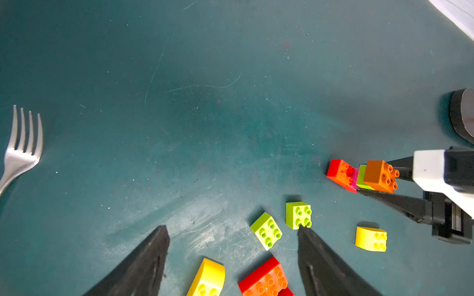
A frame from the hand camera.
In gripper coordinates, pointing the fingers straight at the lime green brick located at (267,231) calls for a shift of 5 cm right and 12 cm down.
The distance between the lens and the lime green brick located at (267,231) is 23 cm.
